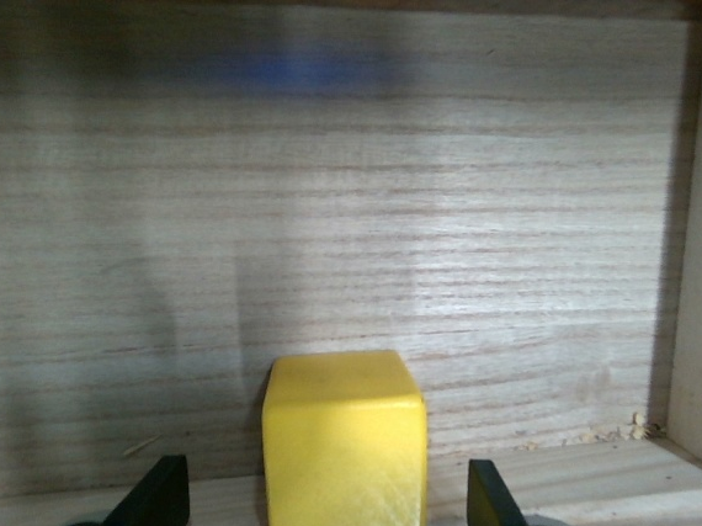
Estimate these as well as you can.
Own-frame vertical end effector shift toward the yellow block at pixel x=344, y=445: up
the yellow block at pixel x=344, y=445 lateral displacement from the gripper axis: 5mm right
